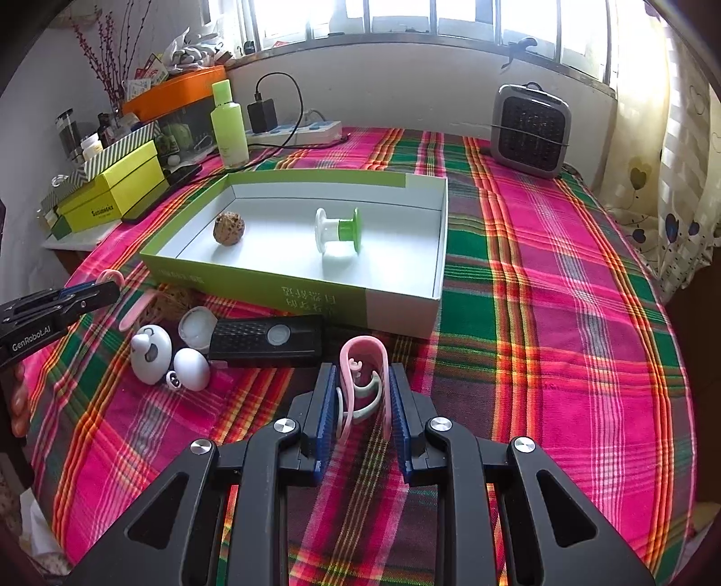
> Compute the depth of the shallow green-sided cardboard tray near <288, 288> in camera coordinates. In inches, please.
6.1
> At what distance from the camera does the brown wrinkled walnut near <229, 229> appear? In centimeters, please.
21.8
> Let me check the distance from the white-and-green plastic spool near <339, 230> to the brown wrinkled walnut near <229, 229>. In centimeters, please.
10.1
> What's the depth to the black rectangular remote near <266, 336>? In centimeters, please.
14.2
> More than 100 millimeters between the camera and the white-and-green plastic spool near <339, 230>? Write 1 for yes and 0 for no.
1
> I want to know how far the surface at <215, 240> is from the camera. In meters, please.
0.241
